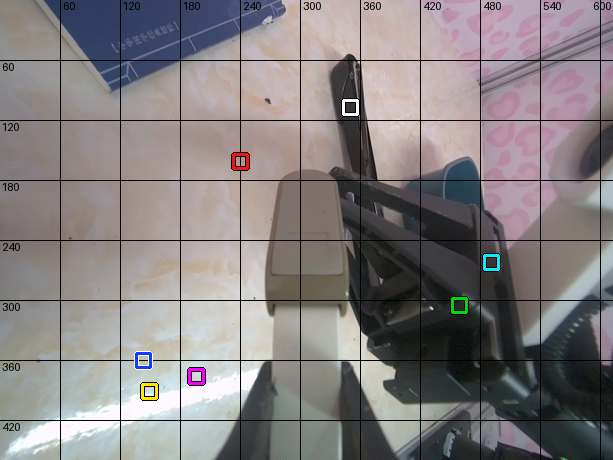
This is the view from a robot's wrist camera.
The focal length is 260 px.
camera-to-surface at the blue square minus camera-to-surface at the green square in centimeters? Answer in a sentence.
Compared with the surface at the green square, the surface at the blue square is farther from the lens by 6.2 centimeters.
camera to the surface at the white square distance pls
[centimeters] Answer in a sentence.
The camera's distance to the surface at the white square comes out to 28.9 centimeters.
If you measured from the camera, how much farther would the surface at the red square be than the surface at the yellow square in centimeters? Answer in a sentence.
With the surface at the yellow square set to zero depth, the surface at the red square sits at 5.3 centimeters.
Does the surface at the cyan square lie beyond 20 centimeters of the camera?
no
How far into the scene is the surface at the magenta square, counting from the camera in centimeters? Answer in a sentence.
The surface at the magenta square has a depth from the camera of 18.6 centimeters.
